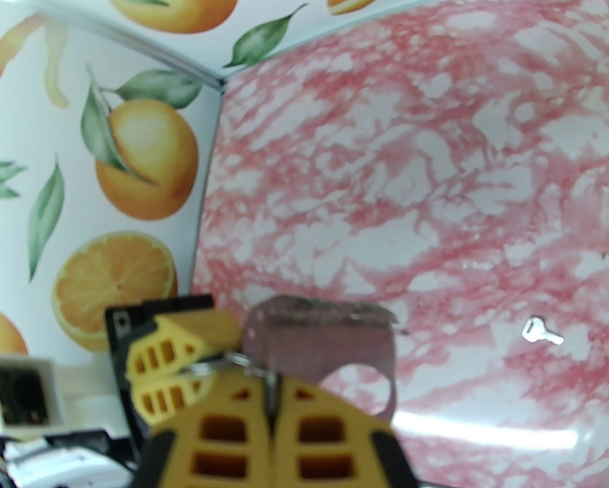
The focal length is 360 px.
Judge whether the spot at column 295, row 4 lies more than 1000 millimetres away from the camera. Nope
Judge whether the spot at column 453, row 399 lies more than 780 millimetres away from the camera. Nope
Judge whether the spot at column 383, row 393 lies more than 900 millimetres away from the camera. Nope
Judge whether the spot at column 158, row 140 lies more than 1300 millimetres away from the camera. Nope
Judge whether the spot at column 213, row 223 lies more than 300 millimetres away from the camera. Yep
